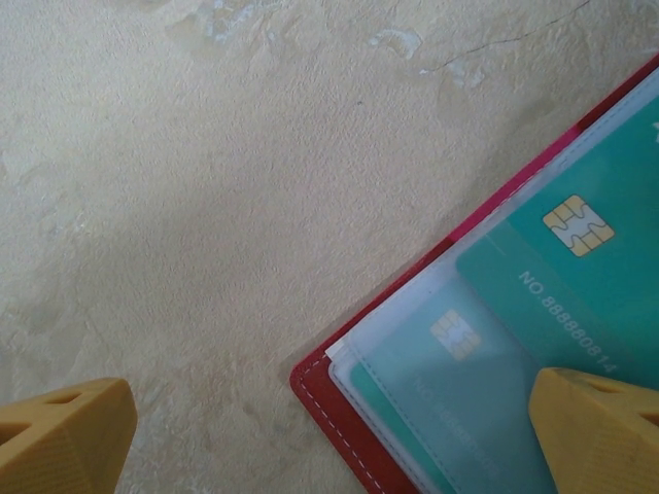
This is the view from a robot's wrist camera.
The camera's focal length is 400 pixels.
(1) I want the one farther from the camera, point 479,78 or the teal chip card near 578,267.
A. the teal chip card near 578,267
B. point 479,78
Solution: B.
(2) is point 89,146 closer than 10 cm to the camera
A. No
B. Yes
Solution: A.
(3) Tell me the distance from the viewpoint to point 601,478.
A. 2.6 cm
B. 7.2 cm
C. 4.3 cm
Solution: B.
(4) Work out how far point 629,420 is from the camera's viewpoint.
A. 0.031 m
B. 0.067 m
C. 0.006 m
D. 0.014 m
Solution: B.
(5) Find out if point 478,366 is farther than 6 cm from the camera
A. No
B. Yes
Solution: B.
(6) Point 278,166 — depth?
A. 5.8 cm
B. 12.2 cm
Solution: B.
